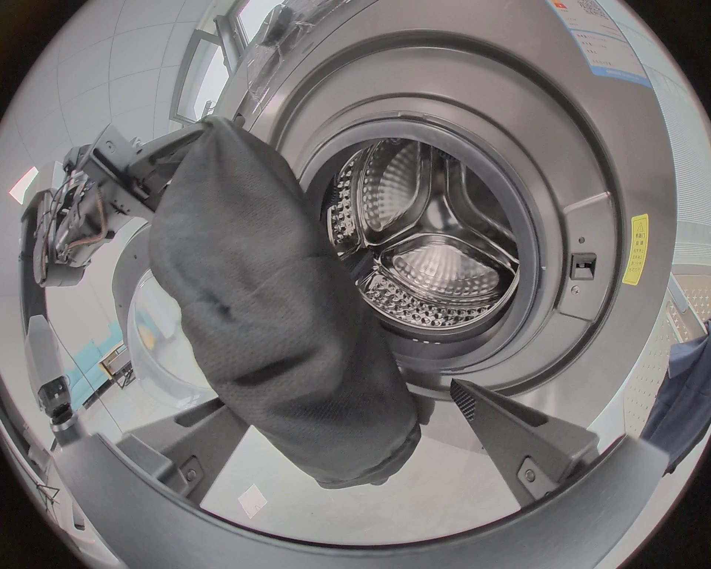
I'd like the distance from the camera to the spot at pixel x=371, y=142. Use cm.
15.2
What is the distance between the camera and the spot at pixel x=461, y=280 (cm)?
45.1
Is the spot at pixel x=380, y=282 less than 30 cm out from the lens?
no
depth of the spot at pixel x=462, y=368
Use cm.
21.4
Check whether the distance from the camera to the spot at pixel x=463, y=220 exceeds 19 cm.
yes
